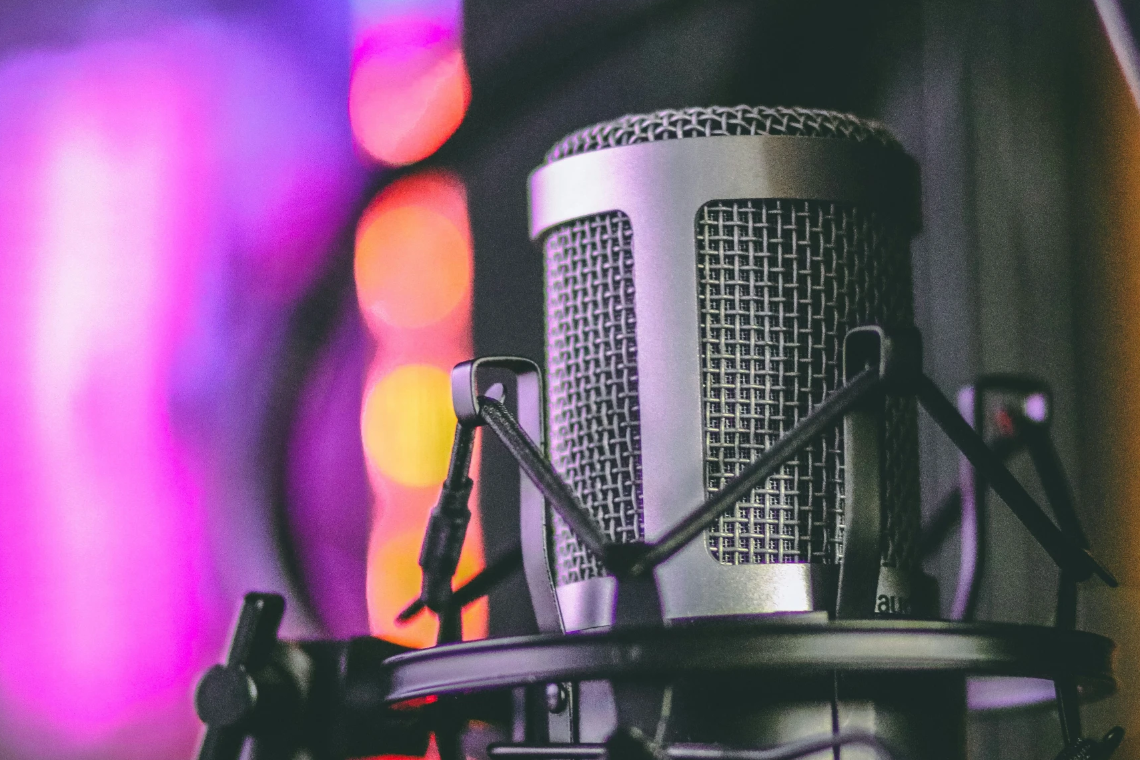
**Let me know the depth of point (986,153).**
~45.7 cm

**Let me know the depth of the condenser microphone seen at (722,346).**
~30.7 cm

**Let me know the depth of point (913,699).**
~30.4 cm

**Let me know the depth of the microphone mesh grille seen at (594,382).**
~31.5 cm

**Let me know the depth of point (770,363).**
~30.8 cm

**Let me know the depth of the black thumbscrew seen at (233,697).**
~31.3 cm

